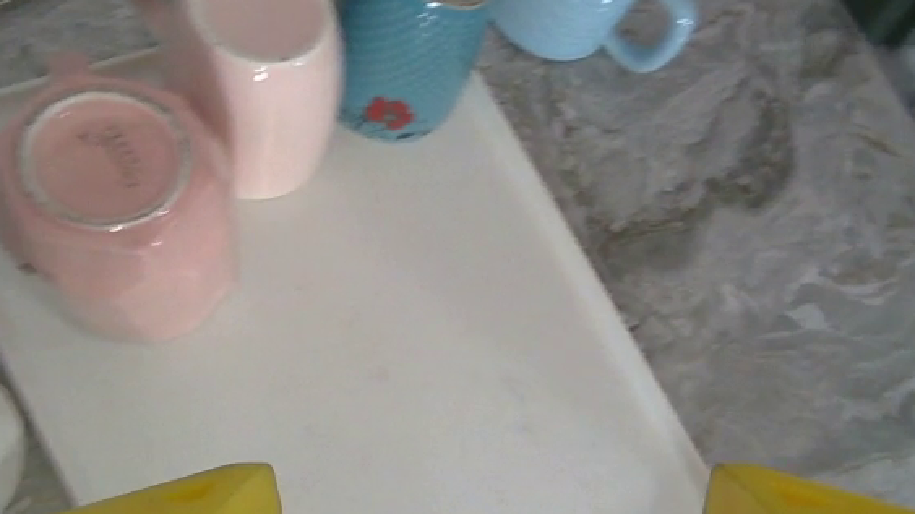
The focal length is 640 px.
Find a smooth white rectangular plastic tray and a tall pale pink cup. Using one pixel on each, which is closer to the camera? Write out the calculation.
Smooth white rectangular plastic tray: at (445, 422), depth ≈ 32.6 cm
Tall pale pink cup: at (265, 65), depth ≈ 23.3 cm
Comparison: 23.3 < 32.6
Closer to the camera: tall pale pink cup
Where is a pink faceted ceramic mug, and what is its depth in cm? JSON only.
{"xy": [104, 219], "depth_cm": 19.0}
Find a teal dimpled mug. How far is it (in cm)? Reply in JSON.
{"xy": [417, 25], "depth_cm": 27.5}
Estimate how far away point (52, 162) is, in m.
0.189
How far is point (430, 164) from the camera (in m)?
0.362
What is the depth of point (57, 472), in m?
0.259
